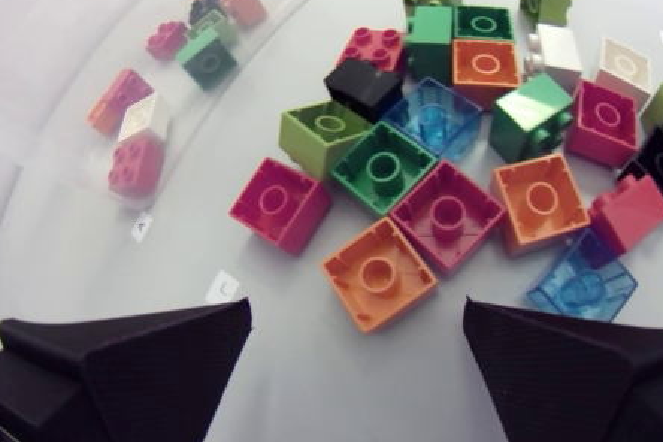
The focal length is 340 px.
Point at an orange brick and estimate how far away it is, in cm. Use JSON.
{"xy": [535, 184], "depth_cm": 11.5}
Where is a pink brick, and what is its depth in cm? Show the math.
Location: (282, 203)
Edge pixels: (261, 237), (302, 174)
Size in the image = sqrt((302 - 261)**2 + (237 - 174)**2) = 75 px
Physical size ~ 3.2 cm
Depth = focal length * physical size / size in the image = 340 * 3.2 / 75 = 14.5 cm
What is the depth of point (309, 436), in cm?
12.4
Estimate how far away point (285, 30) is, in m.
0.216
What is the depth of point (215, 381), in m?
0.080
